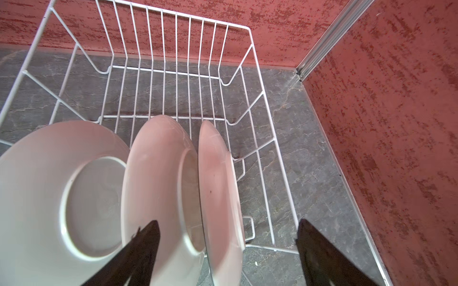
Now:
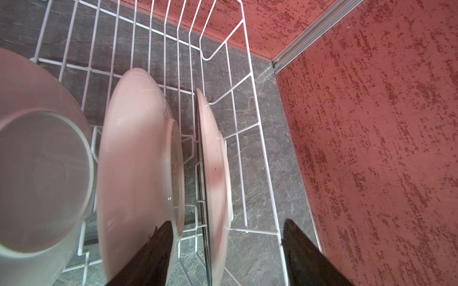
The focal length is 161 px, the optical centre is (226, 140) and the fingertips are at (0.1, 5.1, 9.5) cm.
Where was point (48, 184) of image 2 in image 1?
[106, 207]
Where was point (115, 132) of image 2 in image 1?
[135, 169]
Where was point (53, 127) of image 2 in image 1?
[109, 166]
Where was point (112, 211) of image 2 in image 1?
[133, 223]
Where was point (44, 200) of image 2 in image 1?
[104, 219]
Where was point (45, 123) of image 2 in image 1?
[104, 164]
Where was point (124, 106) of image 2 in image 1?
[143, 150]
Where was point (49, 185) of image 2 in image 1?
[107, 207]
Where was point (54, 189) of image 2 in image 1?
[110, 210]
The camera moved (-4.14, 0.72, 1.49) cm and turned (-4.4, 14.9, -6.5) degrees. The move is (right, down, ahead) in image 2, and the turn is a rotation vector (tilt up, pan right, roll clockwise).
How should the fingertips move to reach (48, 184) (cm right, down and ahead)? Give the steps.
Same point in image 1: (106, 207)
Lens distortion: small
Corrected for the turn = (106, 207) rotated by (4.4, -14.9, 6.5) degrees = (20, 190)
Shift in x = 20 − 48 = -28 px
Pixels from centre = 20 − 226 = -206 px
Depth = (focal length × move right − pixels from centre × move ahead) / shift = (161 × (-4.14) − (-206) × 1.49) / (-28) = (-666.54 − (-306.94)) / (-28) = -359.6 / (-28) = 12.8 cm
Right of the camera = (x − centre x) × depth / focal length = (48 − 226) × 12.8 / 161 = -14.2 cm
Down from the camera = (y − centre y) × depth / focal length = (184 − 140) × 12.8 / 161 = 3.5 cm
From the fingertips = (right, down, depth) − fingertips = (-14.2, 3.5, 12.8) − (0.1, 5.1, 9.5) = (-14.3, -1.6, 3.3) cm
Would closing now pinch that exact spot? no
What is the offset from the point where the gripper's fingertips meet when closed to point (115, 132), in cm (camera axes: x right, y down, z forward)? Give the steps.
Same point in image 1: (135, 169)
Lens distortion: small
Corrected for the turn = (135, 169) rotated by (4.4, -14.9, 6.5) degrees = (67, 146)
Shift in x = 67 − 115 = -48 px
Pixels from centre = 67 − 226 = -159 px
Depth = (focal length × move right − pixels from centre × move ahead) / shift = (161 × (-4.14) − (-159) × 1.49) / (-48) = (-666.54 − (-236.91)) / (-48) = -429.63 / (-48) = 9.0 cm
Right of the camera = (x − centre x) × depth / focal length = (115 − 226) × 9.0 / 161 = -6.2 cm
Down from the camera = (y − centre y) × depth / focal length = (132 − 140) × 9.0 / 161 = -0.4 cm
From the fingertips = (right, down, depth) − fingertips = (-6.2, -0.4, 9.0) − (0.1, 5.1, 9.5) = (-6.3, -5.5, -0.5) cm
Would closing now pinch that exact spot? no
